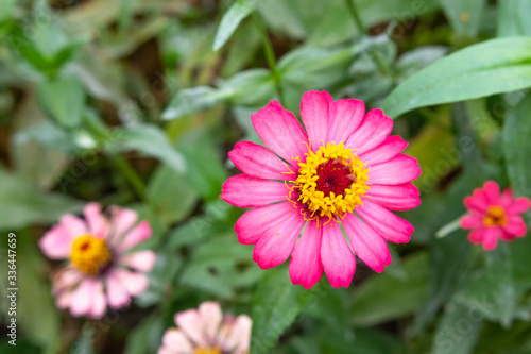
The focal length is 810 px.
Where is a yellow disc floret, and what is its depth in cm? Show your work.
Location: (331, 182)
Edge pixels: (310, 218), (350, 149)
Span in pixels = sqrt((350 - 310)^2 + (218 - 149)^2) = 80 px
Real span: about 2.1 cm
Depth = focal length * real span / span in pixels = 810 * 2.1 / 80 = 21.3 cm
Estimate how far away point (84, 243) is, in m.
0.297
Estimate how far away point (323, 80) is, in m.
0.263
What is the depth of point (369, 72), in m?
0.269
